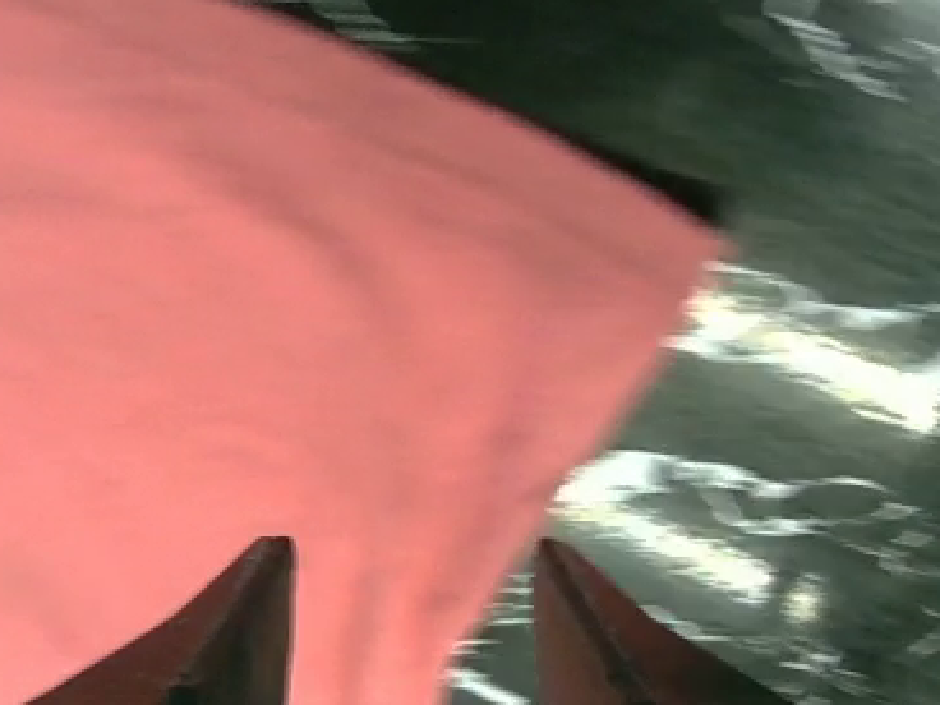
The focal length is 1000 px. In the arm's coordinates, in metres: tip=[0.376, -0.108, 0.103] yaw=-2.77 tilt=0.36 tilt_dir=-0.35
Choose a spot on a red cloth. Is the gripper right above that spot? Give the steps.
Red cloth: pixel (34, 277)
Where the gripper would land: (524, 292)
Gap right in the image ≈ -0.126 m
Gap up in the image ≈ -0.013 m
Image right, in the arm's axes = (cos(yaw), sin(yaw)) = (cos(-2.77), sin(-2.77)) = (-0.932, -0.363)
Image up, in the arm's axes = (-sin(yaw), cos(yaw)) = (0.363, -0.932)
Move = gap right × image right + gap up × image up = -0.126 × (-0.932, -0.363) + (-0.013) × (0.363, -0.932) = (0.113, 0.058) m
New position = tip + move = (0.376, -0.108) + (0.113, 0.058) = (0.489, -0.050) m
Distance to move = √(0.113² + 0.058²) = 0.127 m
Lined up (within 0.02 m)? 0.127 ≥ 0.02, so no
